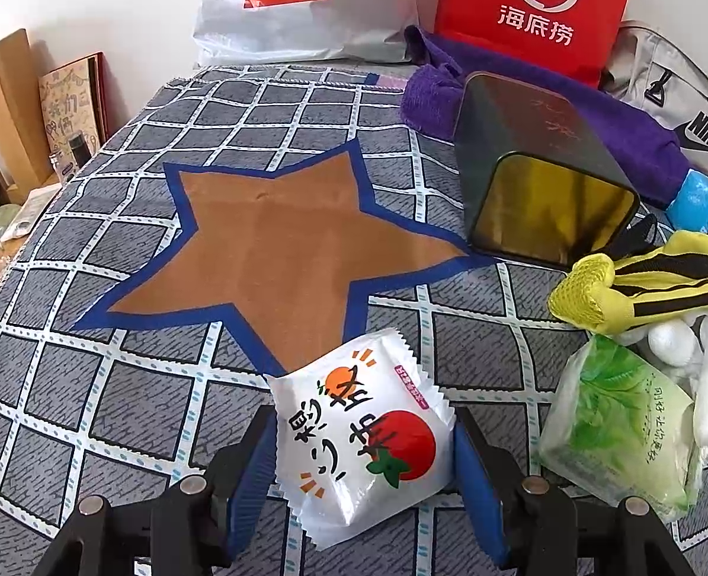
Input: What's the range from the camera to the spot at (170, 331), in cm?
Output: Close to 14 centimetres.
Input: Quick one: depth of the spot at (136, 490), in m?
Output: Close to 0.10 metres.
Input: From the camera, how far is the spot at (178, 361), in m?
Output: I'd say 0.13 metres.
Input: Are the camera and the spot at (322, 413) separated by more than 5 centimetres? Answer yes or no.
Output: Yes.
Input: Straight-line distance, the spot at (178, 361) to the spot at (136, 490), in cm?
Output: My estimate is 5 centimetres.
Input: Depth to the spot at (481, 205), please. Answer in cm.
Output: I'd estimate 16 centimetres.
